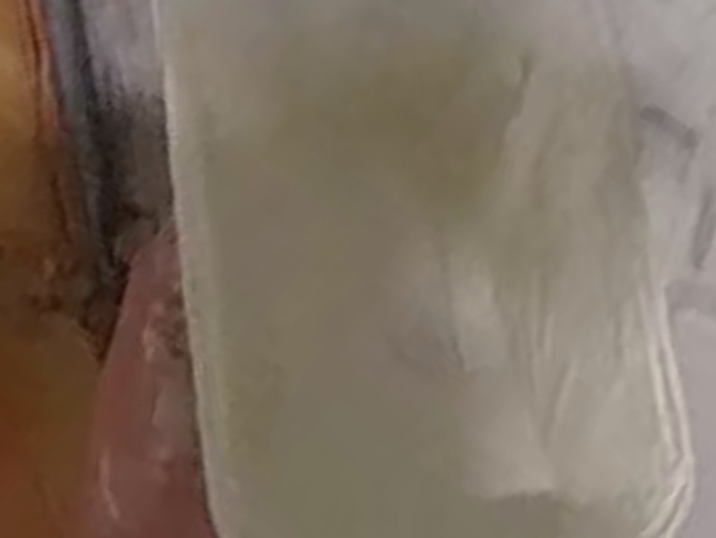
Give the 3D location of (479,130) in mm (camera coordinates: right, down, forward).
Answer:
(36, -41, 458)

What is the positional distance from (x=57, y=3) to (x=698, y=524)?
22.47 inches

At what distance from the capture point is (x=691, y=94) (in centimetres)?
47.9

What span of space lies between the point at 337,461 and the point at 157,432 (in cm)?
5.6

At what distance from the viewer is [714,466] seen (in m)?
0.913

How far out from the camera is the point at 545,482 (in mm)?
424

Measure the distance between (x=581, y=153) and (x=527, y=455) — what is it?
3.34 inches

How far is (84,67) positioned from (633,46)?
0.192 meters

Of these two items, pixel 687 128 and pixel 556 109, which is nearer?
pixel 556 109

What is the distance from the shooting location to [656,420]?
0.385 meters

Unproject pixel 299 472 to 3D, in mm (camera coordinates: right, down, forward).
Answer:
(-16, 57, 428)

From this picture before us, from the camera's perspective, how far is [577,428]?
41.6 centimetres

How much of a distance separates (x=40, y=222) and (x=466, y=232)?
0.192m

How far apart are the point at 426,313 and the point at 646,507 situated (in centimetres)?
9.6

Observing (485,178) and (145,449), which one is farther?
(485,178)

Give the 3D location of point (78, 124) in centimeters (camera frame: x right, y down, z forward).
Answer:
(-10.1, -5.2, 54.9)

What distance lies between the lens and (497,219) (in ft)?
1.510

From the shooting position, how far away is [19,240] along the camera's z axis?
23.42 inches

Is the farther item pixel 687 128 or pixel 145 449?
pixel 687 128

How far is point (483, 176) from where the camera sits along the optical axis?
1.527 ft

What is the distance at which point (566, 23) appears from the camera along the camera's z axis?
0.419 meters
